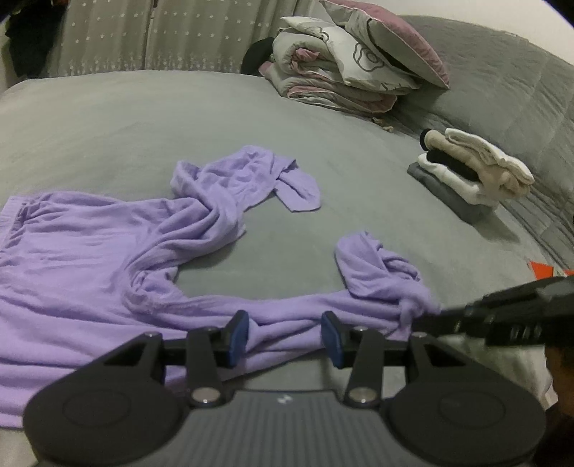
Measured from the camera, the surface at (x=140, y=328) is 14 cm away.
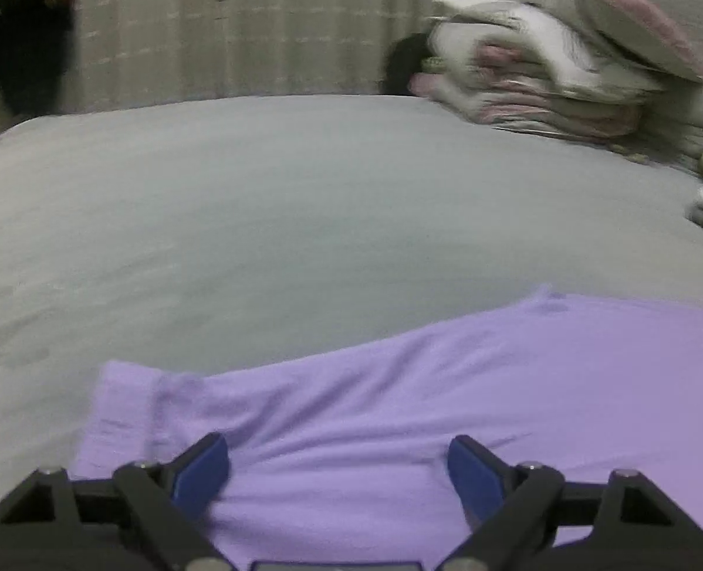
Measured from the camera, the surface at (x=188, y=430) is 15 cm away.
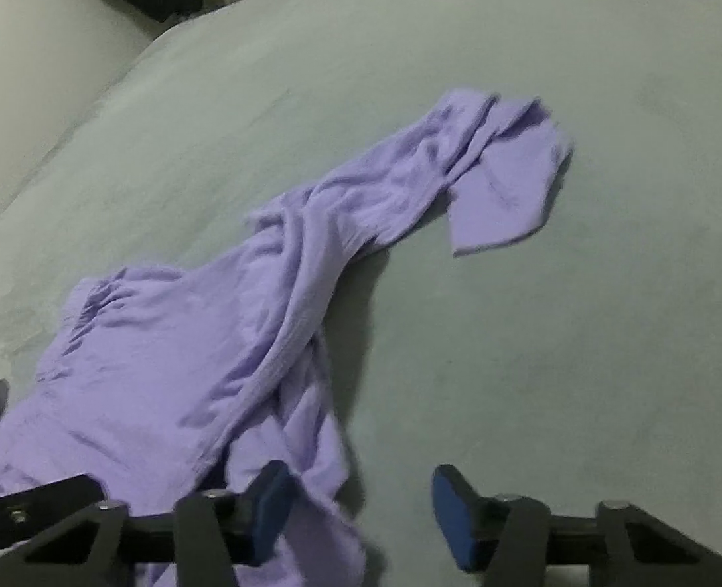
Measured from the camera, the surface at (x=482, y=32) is 42 cm away.
